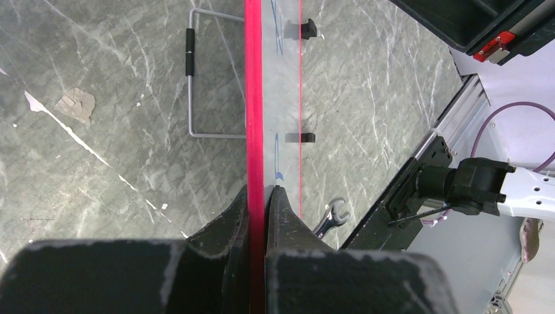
**Question:** Distance of pixel (103, 81) from camera < 0.5 m?
**Answer:** Yes.

**Question:** I want to know how far pixel (423, 195) is from the camera. Tell me briefly.
**Answer:** It's 0.526 m away.

**Question:** What's the depth of pixel (187, 210) in this frame? Tell me briefly.
**Answer:** It's roughly 0.350 m from the lens.

